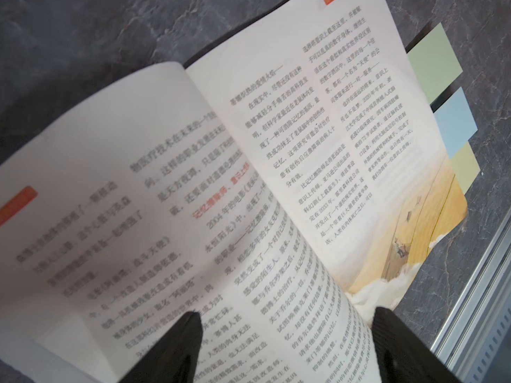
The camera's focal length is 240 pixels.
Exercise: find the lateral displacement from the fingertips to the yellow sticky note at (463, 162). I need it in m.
Right by 0.202 m.
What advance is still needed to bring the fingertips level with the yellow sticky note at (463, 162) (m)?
0.190 m.
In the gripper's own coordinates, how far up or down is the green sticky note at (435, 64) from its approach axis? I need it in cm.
Up by 8.5 cm.
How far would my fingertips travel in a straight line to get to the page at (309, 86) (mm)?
150 mm.
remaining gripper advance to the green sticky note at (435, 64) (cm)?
18.9 cm.
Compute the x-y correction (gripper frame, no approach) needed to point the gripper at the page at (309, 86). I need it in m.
Right by 0.017 m; up by 0.071 m.
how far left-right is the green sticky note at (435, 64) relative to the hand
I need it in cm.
Right by 14.3 cm.
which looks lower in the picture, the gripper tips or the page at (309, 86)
The gripper tips.
